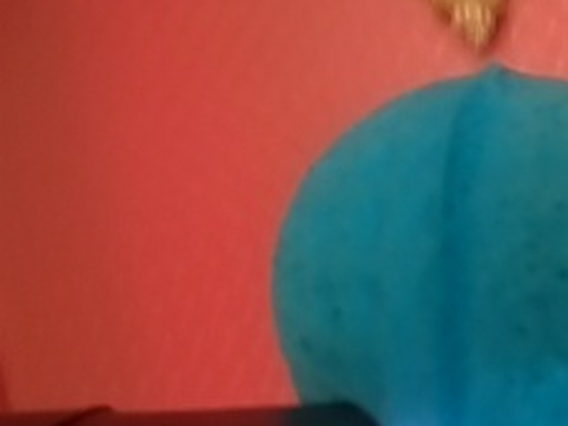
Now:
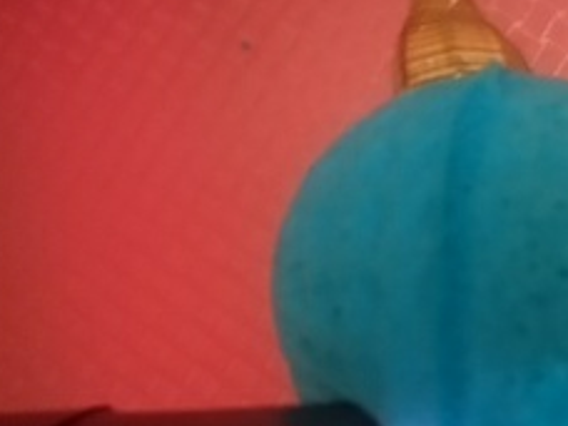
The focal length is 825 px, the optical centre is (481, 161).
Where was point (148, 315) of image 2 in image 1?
[187, 153]
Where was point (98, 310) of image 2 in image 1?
[144, 149]
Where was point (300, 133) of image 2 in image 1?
out of view
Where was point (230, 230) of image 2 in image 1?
[255, 80]
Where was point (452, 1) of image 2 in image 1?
out of view
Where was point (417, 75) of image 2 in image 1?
out of view
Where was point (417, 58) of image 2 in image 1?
out of view
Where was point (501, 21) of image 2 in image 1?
out of view
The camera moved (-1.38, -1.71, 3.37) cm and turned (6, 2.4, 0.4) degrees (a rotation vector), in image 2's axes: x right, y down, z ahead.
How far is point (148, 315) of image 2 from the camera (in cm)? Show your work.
Match in image 1: (187, 153)
Lens distortion: small
With the camera's turn undone = (187, 153) rotated by (-6, -2.4, -0.4) degrees = (146, 242)
Parallax in y = 242 - 315 = -73 px
Pixels from centre = 242 - 161 = 81 px
Depth = (focal length × move down - pixels from centre × move ahead) / parallax = (825 × (-1.71) - 81 × 3.37) / (-73) = (-1410.75 - 272.97) / (-73) = -1683.72 / (-73) = 23.1 cm
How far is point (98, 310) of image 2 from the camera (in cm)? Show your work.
Match in image 1: (144, 149)
Lens distortion: too large to triangulate
Estimated depth ≈ 22.9 cm
